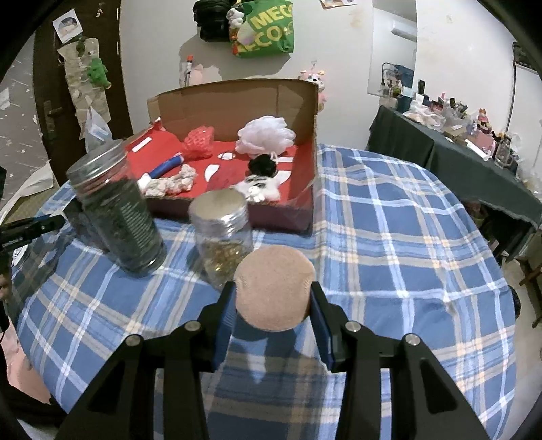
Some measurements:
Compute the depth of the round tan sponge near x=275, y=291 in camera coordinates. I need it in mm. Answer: The depth of the round tan sponge near x=275, y=291 is 110 mm.
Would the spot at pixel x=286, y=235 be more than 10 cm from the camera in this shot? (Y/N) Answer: Y
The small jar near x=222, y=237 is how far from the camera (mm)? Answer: The small jar near x=222, y=237 sits 133 mm from the camera.
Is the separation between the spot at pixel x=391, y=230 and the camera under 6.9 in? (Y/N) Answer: N
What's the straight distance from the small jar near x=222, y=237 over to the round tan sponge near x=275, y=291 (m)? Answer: A straight line from the small jar near x=222, y=237 to the round tan sponge near x=275, y=291 would be 0.050 m long.
